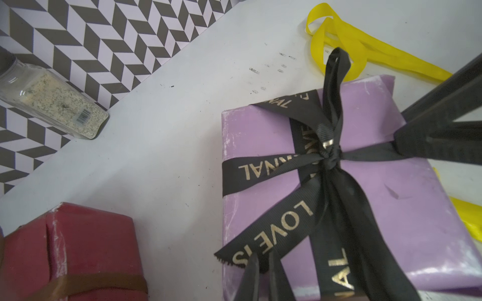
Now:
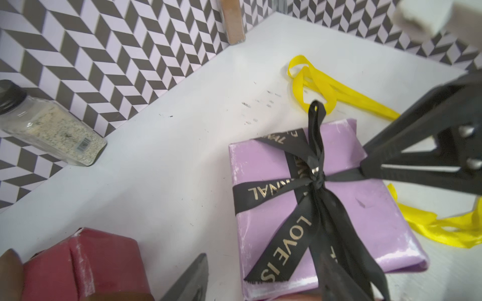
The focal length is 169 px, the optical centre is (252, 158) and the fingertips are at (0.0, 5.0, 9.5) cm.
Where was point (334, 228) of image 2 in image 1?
[347, 224]
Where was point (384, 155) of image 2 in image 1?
[433, 122]
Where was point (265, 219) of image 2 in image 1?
[256, 204]
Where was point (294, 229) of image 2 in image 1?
[287, 216]
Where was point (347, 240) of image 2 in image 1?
[364, 241]
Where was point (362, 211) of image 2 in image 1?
[393, 203]
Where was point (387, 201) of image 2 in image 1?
[434, 191]
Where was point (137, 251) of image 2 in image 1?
[131, 230]
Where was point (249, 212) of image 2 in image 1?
[237, 195]
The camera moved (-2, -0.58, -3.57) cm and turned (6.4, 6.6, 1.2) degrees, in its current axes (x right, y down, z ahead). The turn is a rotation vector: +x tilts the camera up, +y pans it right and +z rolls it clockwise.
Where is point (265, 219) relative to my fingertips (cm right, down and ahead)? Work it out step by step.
Match in image 1: (256, 204)
Lens distortion: small
With the camera's turn undone = (256, 204) rotated by (-6.4, -6.6, -1.2) degrees = (237, 225)
Disparity in x = 237 - 265 = -28 px
Pixels from centre = 237 - 252 = -15 px
Depth = (focal length * move right - pixels from centre * move ahead) / disparity = (169 * (-2) - (-15) * (-3.57)) / (-28) = (-338 - 53.55) / (-28) = -391.55 / (-28) = 14.0 cm
Right of the camera: about 1.1 cm
Down from the camera: about 4.7 cm
From the fingertips = (right, down, depth) - fingertips = (1.1, 4.7, 14.0) - (0.0, 5.0, 9.5) = (1.1, -0.3, 4.5) cm
Between the fingers? no
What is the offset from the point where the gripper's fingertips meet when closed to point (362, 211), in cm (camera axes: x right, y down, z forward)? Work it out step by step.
Match in image 1: (393, 203)
Lens distortion: small
With the camera's turn undone = (393, 203) rotated by (-6.4, -6.6, -1.2) degrees = (368, 216)
Disparity in x = 368 - 362 = 6 px, too small to triangulate
Estimated depth: about 13.7 cm
Right of the camera: about 8.9 cm
Down from the camera: about 4.0 cm
From the fingertips = (right, down, depth) - fingertips = (8.9, 4.0, 13.7) - (0.0, 5.0, 9.5) = (8.9, -1.0, 4.2) cm
Between the fingers? no
